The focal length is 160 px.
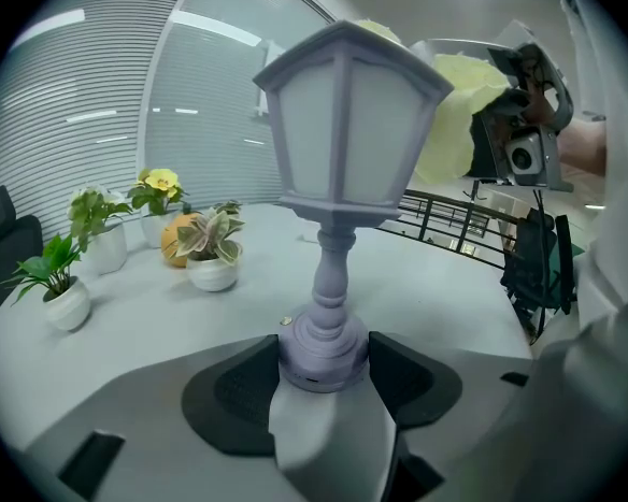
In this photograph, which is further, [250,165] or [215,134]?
[250,165]

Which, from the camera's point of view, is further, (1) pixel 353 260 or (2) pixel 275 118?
(1) pixel 353 260

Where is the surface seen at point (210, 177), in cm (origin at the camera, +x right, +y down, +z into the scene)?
(-49.1, -34.3, 66.3)

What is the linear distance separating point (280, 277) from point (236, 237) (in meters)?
0.20

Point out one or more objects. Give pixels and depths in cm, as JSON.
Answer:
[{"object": "lilac lamp", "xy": [344, 161], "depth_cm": 4.7}]

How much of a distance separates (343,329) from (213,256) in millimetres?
145

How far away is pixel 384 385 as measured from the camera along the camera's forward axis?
0.07 meters

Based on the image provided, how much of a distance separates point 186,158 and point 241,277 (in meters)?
0.73

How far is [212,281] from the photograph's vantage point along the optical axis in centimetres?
15.3

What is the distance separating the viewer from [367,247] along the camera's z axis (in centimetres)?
34.8

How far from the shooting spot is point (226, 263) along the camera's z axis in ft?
0.52

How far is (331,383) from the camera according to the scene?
0.08 metres

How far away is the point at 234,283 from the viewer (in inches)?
7.50

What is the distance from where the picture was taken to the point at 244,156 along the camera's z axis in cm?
74.7

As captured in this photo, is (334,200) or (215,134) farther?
(215,134)

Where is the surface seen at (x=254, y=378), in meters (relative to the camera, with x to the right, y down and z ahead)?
(-0.029, 0.060, 0.063)

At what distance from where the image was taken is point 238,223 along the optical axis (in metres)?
0.18

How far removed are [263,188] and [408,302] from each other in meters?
0.93
